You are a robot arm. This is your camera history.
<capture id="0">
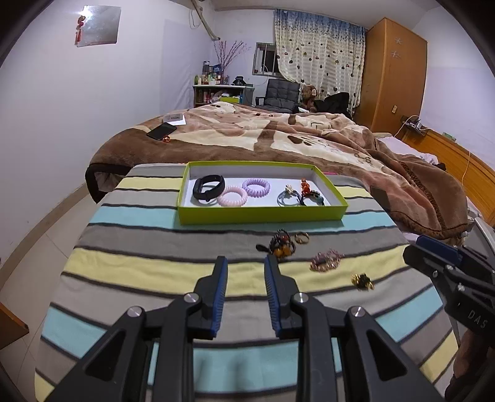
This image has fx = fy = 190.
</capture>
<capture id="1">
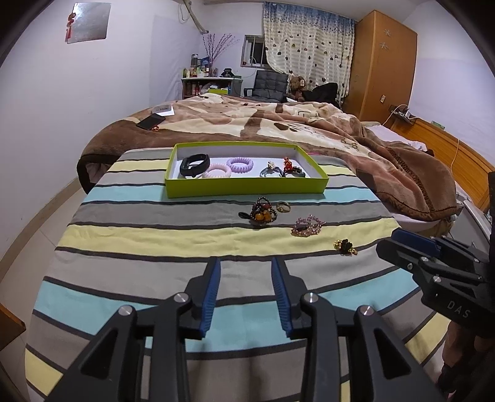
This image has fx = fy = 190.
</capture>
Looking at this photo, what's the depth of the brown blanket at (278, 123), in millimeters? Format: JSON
{"answer_mm": 854}
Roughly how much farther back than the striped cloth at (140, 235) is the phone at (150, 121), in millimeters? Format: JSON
{"answer_mm": 520}
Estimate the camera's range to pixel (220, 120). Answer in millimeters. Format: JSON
{"answer_mm": 825}
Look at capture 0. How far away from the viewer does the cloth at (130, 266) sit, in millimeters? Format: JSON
{"answer_mm": 197}
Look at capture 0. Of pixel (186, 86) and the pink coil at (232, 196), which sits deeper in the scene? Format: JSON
{"answer": "pixel (186, 86)"}
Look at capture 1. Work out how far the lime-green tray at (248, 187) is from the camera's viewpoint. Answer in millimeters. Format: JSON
{"answer_mm": 292}
